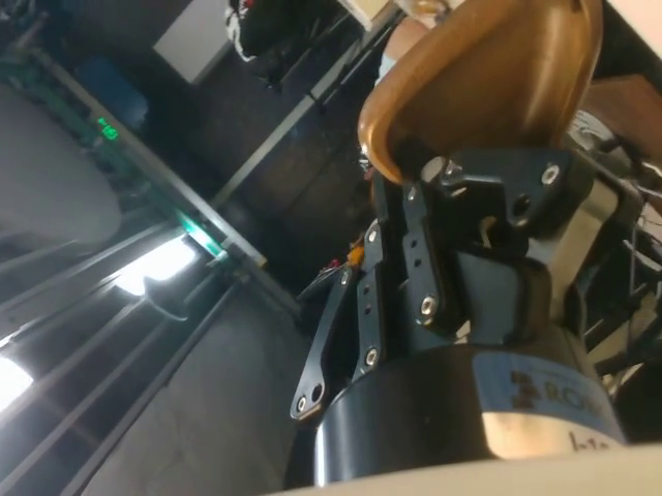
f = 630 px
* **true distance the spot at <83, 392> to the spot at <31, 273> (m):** 0.60
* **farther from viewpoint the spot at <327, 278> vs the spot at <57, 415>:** spot at <327, 278>
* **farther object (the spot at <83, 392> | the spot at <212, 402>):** spot at <212, 402>
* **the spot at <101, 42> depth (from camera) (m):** 3.97
